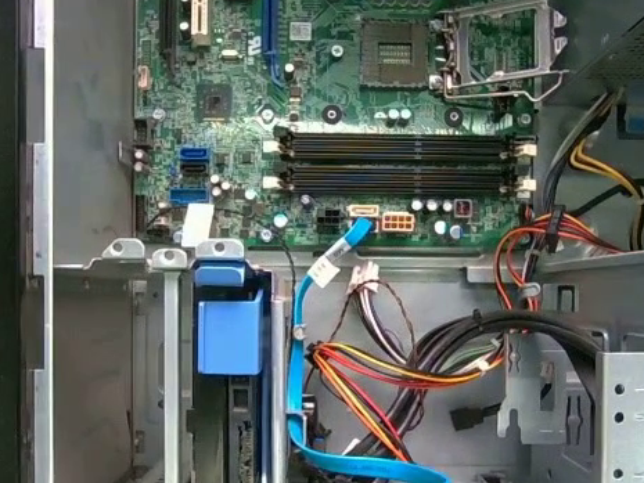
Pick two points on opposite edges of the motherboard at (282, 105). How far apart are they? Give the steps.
Actual span ≈ 24.2 cm
Opposite edges: (136, 105), (533, 105)
Span in the image = 533 − 136 = 397 px
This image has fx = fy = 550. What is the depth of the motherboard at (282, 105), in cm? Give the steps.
Depth = focal length × actual span / span in the image = 550 × 24.2 / 397 = 33.5 cm
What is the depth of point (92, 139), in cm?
27.6
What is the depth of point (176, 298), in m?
0.197
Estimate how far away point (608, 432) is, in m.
0.191
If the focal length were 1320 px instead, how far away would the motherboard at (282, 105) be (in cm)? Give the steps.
Depth = focal length × actual span / span in the image = 1320 × 24.2 / 397 = 80.5 cm
